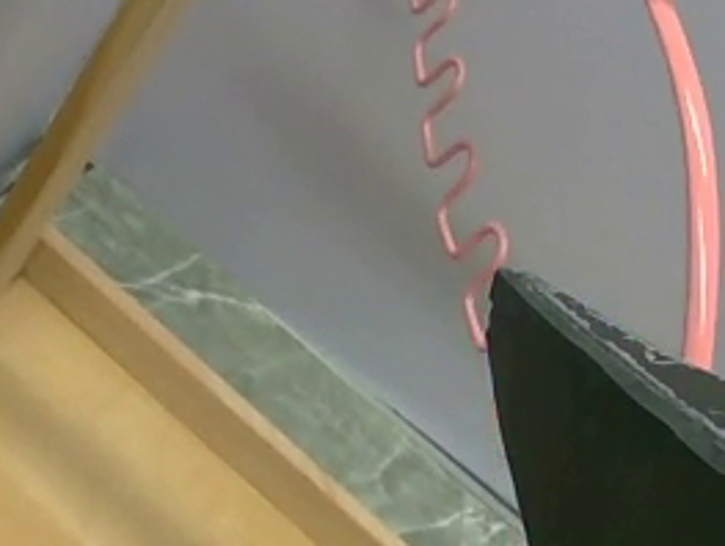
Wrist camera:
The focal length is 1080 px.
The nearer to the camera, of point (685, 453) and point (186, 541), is point (685, 453).
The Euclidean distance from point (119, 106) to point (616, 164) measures 36 cm.
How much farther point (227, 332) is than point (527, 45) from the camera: 15 cm.
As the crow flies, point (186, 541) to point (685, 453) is 68 cm.
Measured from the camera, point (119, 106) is 53 cm away.
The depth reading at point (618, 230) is 76 cm.
